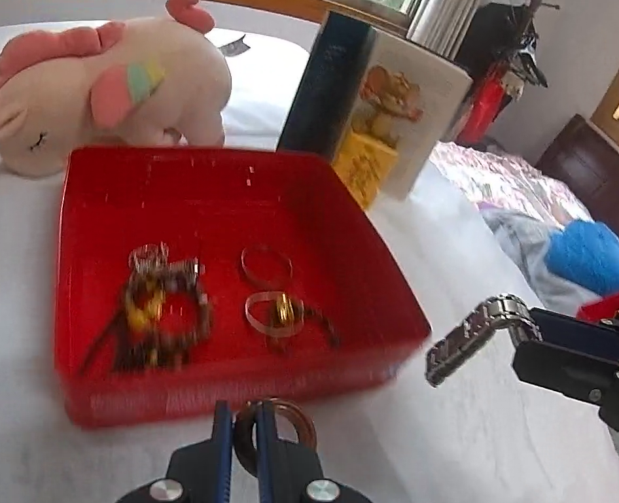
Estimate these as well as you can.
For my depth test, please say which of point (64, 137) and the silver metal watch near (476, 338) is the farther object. point (64, 137)
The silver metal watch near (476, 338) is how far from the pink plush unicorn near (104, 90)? 0.35 meters
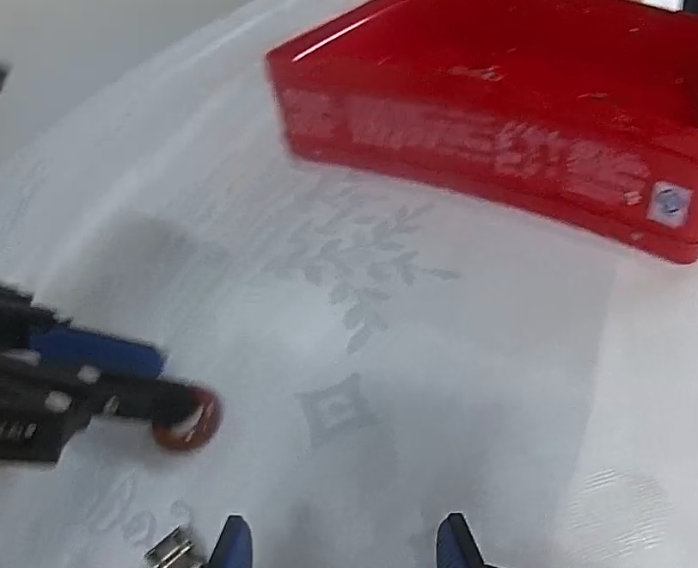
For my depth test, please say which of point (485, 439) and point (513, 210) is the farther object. point (513, 210)
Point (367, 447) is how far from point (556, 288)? 0.11 meters
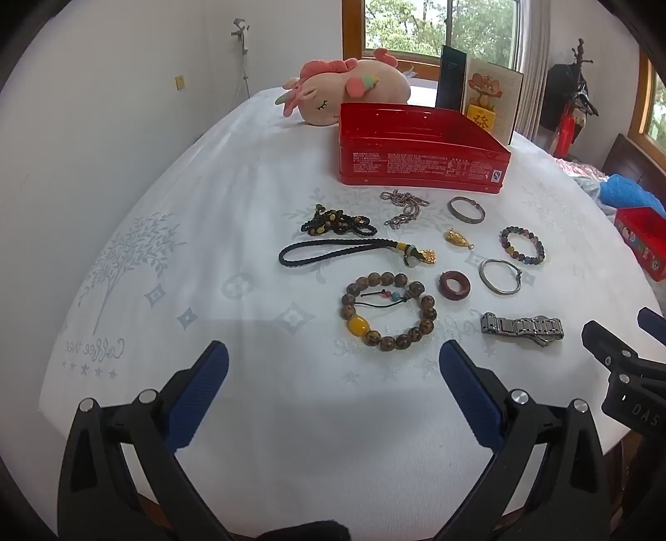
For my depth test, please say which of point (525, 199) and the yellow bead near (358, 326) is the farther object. point (525, 199)
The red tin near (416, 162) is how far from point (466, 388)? 0.29 meters
